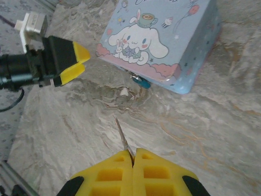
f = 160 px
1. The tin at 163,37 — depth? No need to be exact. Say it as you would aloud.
two hundred nine millimetres
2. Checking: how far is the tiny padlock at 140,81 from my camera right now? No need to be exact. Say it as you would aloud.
two hundred seventy-nine millimetres
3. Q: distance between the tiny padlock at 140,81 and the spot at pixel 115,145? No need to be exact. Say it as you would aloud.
one hundred thirty-two millimetres
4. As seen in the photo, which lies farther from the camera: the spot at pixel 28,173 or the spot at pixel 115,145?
the spot at pixel 28,173
